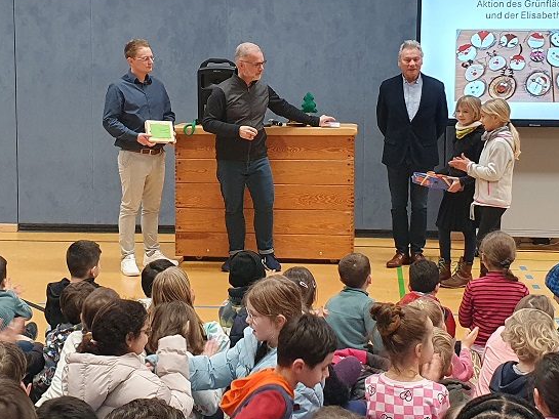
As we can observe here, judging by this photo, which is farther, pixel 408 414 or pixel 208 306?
pixel 208 306

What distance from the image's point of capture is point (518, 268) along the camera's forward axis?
7.74 metres

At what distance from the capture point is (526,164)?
8.68m

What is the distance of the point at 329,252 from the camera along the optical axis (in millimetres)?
7822

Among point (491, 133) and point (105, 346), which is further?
point (491, 133)

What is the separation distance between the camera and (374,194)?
925 cm

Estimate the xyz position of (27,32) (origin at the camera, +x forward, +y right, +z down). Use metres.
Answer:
(9.39, -2.27, -1.60)

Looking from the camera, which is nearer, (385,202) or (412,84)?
(412,84)

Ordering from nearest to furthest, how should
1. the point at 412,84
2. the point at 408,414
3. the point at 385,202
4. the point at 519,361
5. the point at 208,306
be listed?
1. the point at 408,414
2. the point at 519,361
3. the point at 208,306
4. the point at 412,84
5. the point at 385,202

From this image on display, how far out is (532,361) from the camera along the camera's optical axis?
346 cm

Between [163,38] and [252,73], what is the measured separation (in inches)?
84.1

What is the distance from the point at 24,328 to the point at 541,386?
2.54 metres

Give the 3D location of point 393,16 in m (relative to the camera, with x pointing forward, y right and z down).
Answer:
(9.03, 1.00, -1.70)

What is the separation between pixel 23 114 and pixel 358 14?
318 cm

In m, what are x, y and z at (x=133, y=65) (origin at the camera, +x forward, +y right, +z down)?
(7.44, -1.04, -1.04)

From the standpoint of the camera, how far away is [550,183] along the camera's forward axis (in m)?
8.67

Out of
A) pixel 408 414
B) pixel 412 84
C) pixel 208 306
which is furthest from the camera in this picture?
pixel 412 84

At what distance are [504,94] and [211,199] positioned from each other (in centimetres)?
256

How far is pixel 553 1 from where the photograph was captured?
8.30 m

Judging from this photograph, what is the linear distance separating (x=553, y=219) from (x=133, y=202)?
3.56 metres

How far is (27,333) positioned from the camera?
4717 millimetres

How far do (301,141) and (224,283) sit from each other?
1316 mm

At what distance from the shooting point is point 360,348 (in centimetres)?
435
